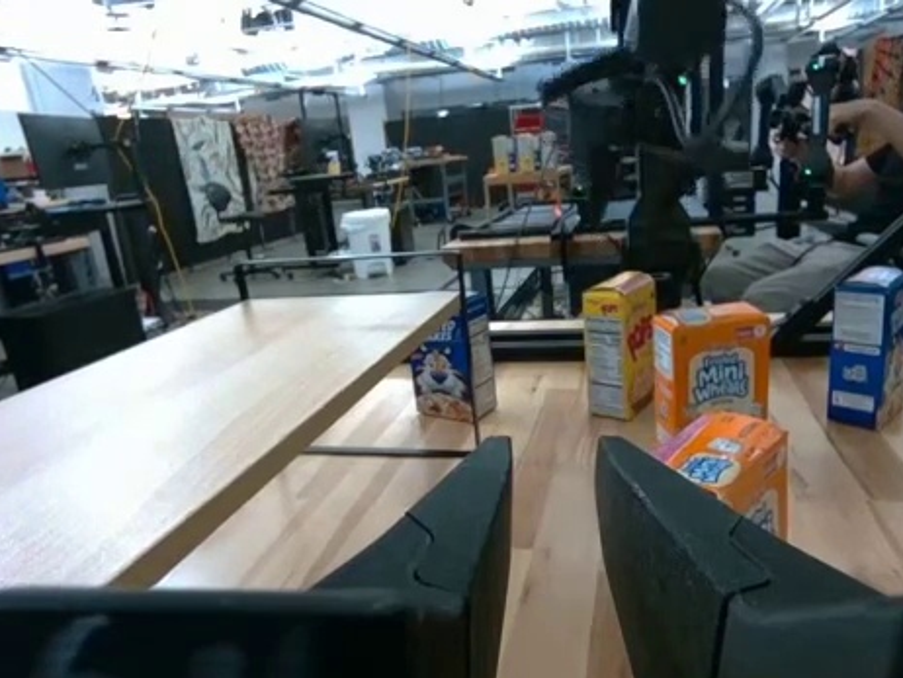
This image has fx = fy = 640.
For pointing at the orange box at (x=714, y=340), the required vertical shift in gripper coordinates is down.
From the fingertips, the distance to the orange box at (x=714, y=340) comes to 0.373 m.
